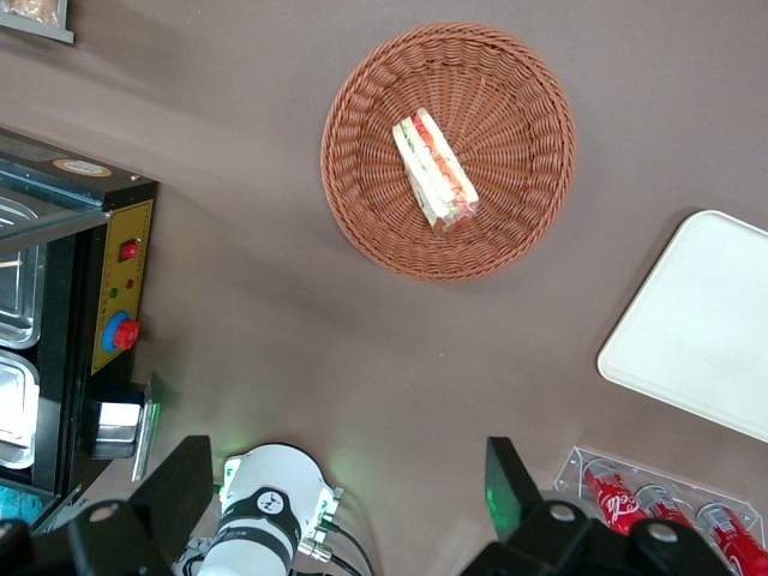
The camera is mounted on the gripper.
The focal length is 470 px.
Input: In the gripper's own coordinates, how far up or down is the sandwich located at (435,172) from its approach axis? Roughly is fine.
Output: 13 cm up
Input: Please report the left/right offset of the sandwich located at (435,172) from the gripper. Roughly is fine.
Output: 7 cm to the right
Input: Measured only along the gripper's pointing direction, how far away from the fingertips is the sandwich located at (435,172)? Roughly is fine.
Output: 36 cm
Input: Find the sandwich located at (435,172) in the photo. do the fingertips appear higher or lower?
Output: lower
